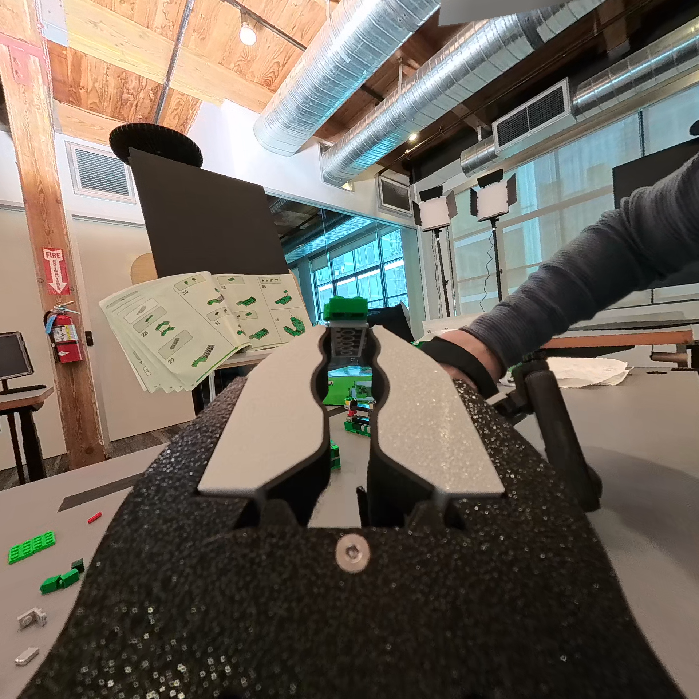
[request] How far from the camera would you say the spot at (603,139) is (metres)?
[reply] 3.34
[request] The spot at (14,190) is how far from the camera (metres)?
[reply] 2.71
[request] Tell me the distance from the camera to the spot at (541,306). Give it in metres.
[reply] 0.32
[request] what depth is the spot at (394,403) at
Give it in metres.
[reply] 0.09
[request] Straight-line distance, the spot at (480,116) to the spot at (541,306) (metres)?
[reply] 4.37
